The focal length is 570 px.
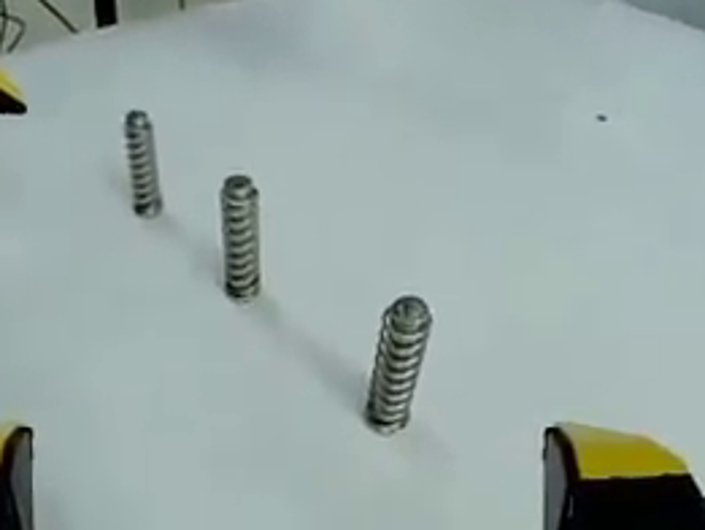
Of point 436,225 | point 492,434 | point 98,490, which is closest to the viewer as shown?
point 98,490

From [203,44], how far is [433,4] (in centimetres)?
40.6

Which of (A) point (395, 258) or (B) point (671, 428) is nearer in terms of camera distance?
(B) point (671, 428)

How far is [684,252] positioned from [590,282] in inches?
3.94

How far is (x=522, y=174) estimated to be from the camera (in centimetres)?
42.0

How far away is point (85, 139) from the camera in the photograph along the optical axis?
404 mm

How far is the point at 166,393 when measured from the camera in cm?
21.9

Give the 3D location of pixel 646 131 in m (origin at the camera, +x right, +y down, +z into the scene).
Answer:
(0.311, -0.129, 0.532)

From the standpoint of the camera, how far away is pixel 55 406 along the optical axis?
20.3 centimetres

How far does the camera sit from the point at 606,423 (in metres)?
0.225

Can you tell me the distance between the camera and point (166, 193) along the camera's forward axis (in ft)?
1.148

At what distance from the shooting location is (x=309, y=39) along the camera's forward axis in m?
0.643

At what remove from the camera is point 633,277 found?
0.316 meters

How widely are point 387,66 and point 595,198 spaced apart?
11.63 inches

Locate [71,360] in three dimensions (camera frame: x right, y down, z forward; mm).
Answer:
(-120, 44, 225)

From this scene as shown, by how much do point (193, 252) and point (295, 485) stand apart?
152mm

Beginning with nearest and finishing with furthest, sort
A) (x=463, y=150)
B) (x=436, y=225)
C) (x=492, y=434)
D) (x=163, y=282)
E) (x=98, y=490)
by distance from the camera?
(x=98, y=490), (x=492, y=434), (x=163, y=282), (x=436, y=225), (x=463, y=150)

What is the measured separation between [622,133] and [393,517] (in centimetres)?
46.7

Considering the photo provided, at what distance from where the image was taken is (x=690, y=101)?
648mm

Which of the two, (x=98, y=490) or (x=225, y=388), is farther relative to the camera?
(x=225, y=388)

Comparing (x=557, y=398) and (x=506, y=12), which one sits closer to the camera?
(x=557, y=398)

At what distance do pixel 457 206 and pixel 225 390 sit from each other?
20.5 centimetres

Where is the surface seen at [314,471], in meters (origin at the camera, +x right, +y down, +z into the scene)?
(-0.012, 0.075, 0.198)
